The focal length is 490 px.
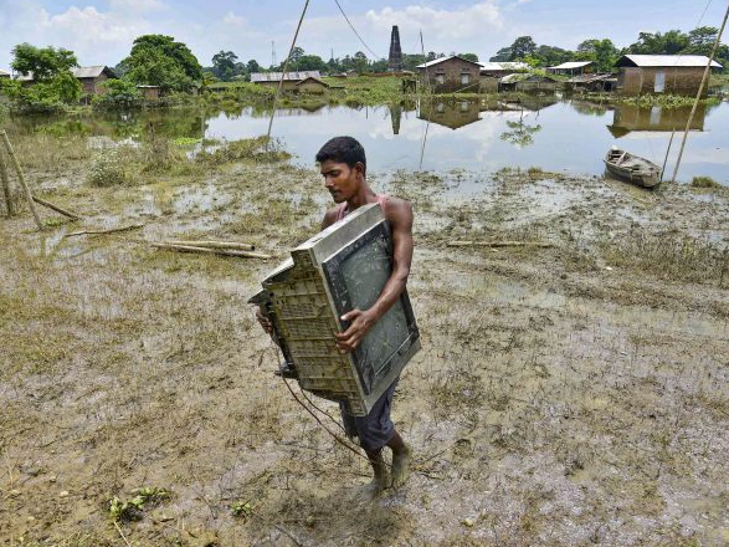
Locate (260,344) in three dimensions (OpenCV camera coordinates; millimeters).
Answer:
(-1027, 703, 4825)

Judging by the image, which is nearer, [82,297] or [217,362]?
[217,362]

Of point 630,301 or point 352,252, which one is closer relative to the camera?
point 352,252

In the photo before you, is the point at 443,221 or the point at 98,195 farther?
the point at 98,195

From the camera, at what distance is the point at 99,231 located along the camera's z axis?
339 inches

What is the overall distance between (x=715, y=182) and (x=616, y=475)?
12110 millimetres

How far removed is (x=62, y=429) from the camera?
3.56 m

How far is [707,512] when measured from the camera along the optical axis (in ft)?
8.97

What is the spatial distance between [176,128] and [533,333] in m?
24.7

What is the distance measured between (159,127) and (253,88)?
2723 centimetres

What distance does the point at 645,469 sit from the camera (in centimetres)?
306

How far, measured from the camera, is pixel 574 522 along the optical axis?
2699 mm

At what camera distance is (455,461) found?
318 centimetres

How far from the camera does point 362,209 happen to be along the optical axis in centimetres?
206

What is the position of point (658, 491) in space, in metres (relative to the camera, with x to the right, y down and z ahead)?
(1.75, 1.29, 2.88)

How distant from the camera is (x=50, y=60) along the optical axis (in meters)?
38.4

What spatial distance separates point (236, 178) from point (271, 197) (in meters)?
2.63

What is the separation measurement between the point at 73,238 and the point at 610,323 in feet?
27.6

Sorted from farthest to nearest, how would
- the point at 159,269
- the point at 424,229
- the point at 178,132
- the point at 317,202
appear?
1. the point at 178,132
2. the point at 317,202
3. the point at 424,229
4. the point at 159,269

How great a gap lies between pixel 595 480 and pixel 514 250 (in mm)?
4796

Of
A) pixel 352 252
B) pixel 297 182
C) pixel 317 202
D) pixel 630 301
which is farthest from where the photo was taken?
pixel 297 182

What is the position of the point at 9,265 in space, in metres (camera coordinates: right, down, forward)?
(-5.09, -0.12, 7.06)

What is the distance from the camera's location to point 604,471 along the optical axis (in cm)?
306
